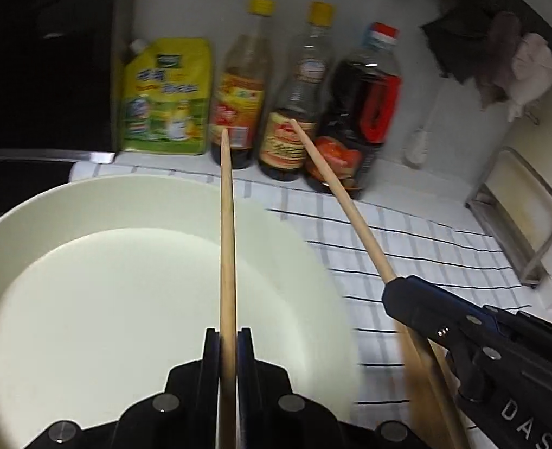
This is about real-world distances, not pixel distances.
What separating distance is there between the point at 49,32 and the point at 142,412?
1.463ft

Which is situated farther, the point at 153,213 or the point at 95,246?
the point at 153,213

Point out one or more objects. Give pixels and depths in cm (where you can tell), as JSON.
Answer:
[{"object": "metal rack", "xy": [520, 211]}, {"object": "yellow pouch", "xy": [165, 96], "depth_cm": 43.1}, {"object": "wooden chopstick", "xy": [225, 239]}]

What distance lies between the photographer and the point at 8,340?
0.177m

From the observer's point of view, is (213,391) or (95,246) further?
(95,246)

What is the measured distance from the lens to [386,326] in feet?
1.061

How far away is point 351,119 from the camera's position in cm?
42.2

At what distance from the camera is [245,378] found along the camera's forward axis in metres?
0.084

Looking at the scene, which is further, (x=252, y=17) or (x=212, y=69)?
(x=212, y=69)

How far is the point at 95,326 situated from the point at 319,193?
314 mm

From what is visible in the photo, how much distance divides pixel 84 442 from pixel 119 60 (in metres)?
0.439

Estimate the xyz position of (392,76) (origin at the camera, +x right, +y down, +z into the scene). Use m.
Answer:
(0.151, -0.186, 0.373)

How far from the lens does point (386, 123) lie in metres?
0.408

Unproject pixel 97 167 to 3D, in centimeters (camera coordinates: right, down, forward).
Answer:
(-21.4, -7.4, 35.9)

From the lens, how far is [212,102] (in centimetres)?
46.2

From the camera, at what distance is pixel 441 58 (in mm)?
380

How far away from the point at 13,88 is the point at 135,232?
30.9 centimetres

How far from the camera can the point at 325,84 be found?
418 millimetres
